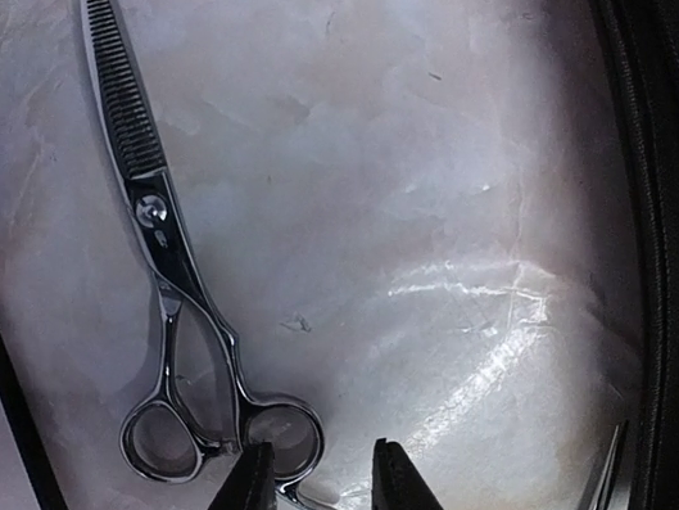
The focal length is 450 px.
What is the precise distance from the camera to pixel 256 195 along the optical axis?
0.366 ft

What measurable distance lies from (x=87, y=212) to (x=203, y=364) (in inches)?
2.03

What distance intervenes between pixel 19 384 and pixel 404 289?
0.119 metres

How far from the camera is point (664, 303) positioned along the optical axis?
9.8cm

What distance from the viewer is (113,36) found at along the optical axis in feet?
0.342

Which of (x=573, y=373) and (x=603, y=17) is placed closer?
(x=603, y=17)

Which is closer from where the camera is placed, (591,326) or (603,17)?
(603,17)

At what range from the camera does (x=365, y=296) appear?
4.56 inches

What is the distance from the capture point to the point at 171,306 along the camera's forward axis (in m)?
0.112

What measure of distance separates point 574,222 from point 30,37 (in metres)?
0.170

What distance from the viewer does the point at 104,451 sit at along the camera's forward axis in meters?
0.115

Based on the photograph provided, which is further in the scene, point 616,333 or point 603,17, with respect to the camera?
point 616,333

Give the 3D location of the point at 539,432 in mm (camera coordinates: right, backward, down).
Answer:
(62, -124, 55)

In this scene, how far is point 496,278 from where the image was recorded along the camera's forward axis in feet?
0.388

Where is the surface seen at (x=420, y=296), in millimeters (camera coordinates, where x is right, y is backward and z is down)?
(21, -117, 11)

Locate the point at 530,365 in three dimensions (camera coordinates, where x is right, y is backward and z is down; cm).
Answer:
(5.6, -12.1, 3.2)

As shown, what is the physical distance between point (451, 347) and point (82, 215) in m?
0.106

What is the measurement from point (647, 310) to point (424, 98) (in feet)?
0.272

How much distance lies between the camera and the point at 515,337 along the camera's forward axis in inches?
4.73

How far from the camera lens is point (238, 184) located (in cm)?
11.1

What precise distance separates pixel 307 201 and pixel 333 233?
10 mm
